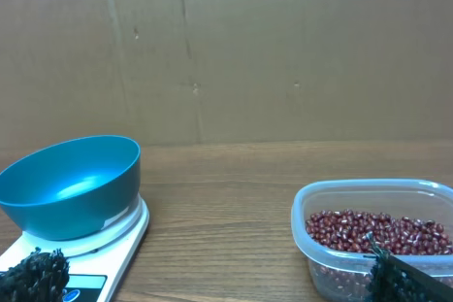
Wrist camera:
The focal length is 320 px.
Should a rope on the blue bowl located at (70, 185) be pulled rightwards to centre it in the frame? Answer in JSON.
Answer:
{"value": "yes"}
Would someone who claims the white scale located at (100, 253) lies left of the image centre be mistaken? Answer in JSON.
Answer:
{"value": "no"}
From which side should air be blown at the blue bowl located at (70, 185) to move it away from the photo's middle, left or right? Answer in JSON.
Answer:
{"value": "right"}
